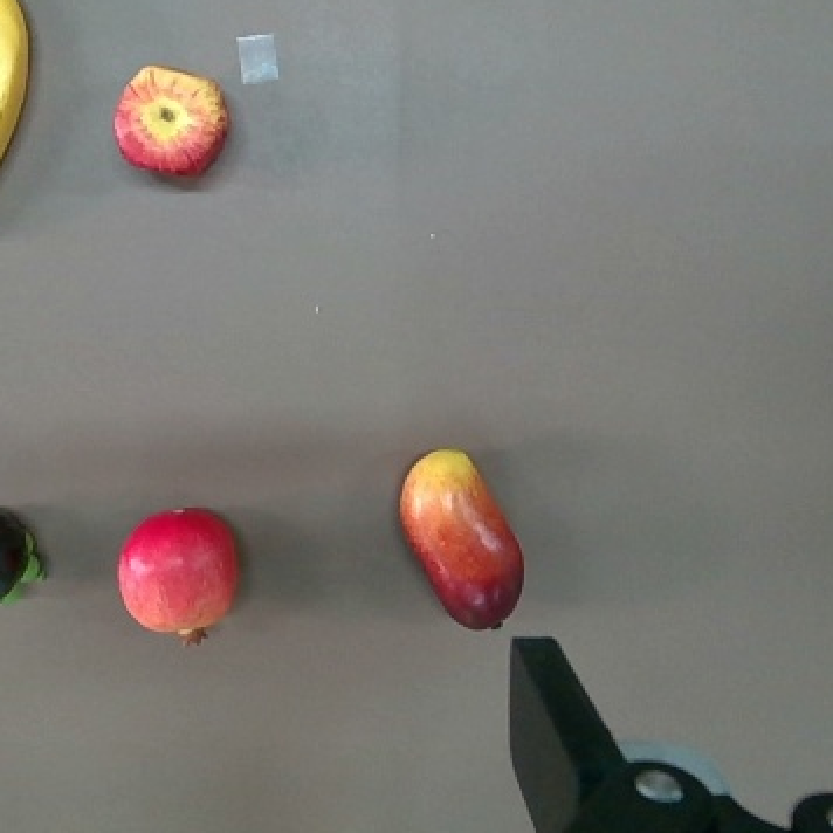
Turn this picture through a half turn: is the apple at (171, 125) then on the left or right of it? -> right
Would turning the camera to the left make the apple at (171, 125) drift toward the edge of the frame? -> no
